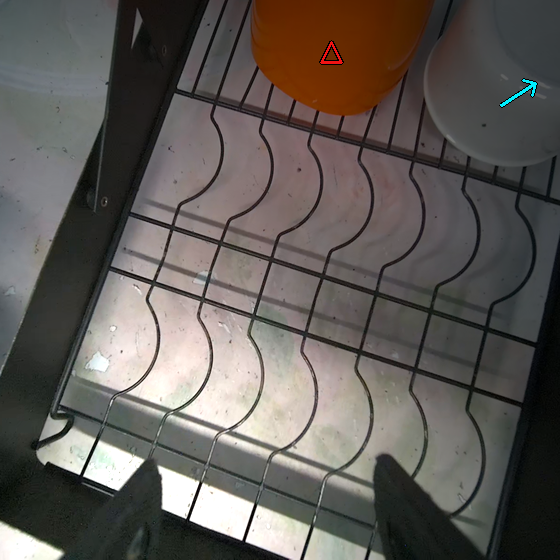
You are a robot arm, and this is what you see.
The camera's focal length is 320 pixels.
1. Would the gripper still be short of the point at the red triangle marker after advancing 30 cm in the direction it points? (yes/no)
no
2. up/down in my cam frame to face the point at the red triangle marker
up
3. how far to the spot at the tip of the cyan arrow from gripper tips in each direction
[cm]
right: 13.8 cm / up: 10.5 cm / forward: 12.6 cm
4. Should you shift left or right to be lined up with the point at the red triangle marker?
right
